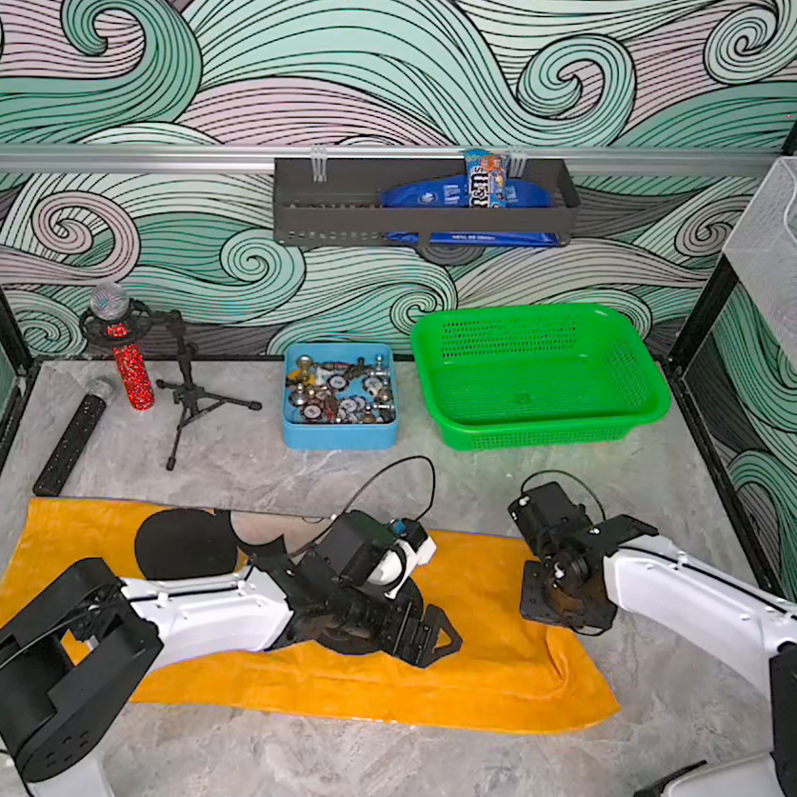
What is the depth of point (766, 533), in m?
1.049
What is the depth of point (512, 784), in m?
0.796
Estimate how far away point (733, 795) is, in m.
0.561
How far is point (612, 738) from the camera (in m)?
0.826
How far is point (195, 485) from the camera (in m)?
1.067
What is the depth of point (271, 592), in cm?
63.2
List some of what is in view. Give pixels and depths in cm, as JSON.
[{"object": "blue tray of small parts", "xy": [343, 396], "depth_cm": 117.3}, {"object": "black mini tripod", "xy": [191, 399], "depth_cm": 109.3}, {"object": "green plastic basket", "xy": [545, 376], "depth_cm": 119.7}]
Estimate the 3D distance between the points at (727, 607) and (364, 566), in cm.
32.0
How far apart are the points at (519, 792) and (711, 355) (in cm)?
79.9
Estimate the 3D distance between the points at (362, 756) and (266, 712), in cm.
12.6
